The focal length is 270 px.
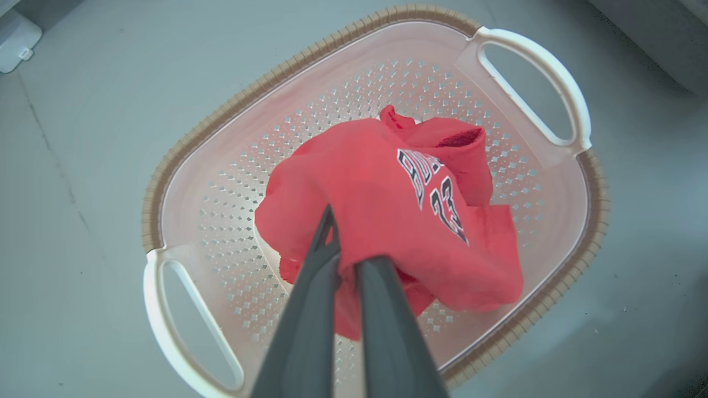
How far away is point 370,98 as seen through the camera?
11.51 inches

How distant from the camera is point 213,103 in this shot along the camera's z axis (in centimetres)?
37.0

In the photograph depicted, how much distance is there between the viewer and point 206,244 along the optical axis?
0.221 metres

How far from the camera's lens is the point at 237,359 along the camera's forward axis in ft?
0.579

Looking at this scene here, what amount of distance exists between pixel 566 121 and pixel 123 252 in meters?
0.600

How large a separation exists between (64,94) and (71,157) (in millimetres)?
108

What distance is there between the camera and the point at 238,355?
17.9 cm

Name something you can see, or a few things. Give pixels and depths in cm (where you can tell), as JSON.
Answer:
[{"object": "red clothing", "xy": [387, 205]}, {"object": "cream basket", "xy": [332, 44], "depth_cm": 20.5}]

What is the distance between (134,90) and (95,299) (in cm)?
29.6

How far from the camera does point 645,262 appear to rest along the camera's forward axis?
309mm

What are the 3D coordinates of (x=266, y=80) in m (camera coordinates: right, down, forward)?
(-0.065, -0.083, 0.200)

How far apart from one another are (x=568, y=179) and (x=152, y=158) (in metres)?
0.470

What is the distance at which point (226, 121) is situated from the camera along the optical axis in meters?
0.205

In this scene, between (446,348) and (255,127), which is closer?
(446,348)

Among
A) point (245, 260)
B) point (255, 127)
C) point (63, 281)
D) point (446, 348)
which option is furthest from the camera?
point (63, 281)

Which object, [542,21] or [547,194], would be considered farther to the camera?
[542,21]

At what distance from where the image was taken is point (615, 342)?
11.71 inches

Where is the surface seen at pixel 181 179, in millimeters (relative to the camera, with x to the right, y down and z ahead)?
(-131, -9, 201)
